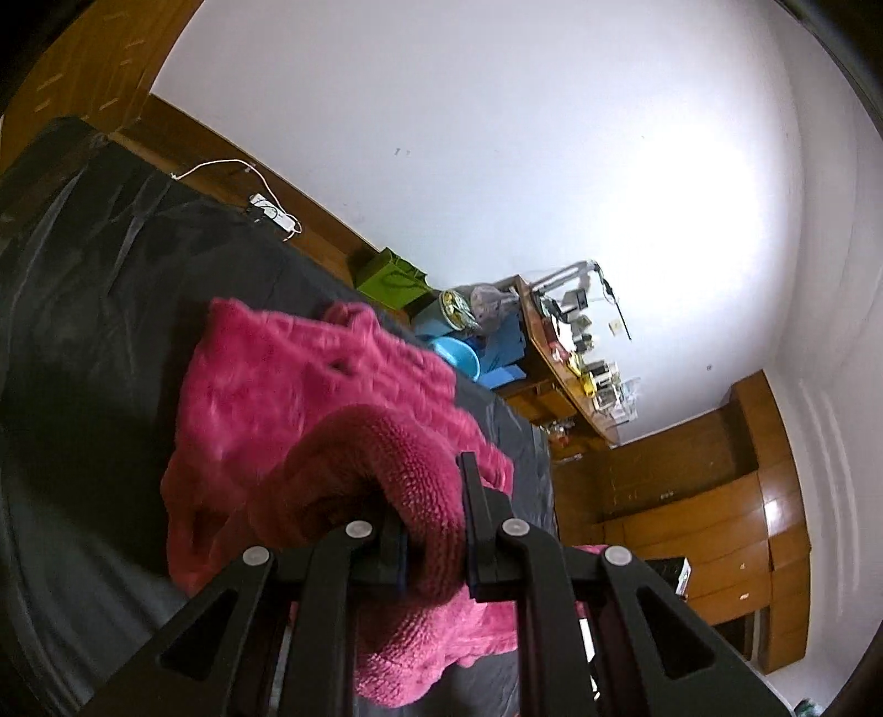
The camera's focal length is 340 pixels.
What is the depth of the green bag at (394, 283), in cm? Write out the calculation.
Real size: about 31.1 cm
Opposite edges: (366, 264), (416, 298)
Size in the image = sqrt((416 - 366)^2 + (298 - 264)^2) = 60 px
Distance = focal length * real size / size in the image = 340 * 31.1 / 60 = 176.2 cm
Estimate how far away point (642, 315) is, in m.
2.034
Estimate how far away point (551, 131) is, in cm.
110.1
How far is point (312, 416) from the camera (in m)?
0.308
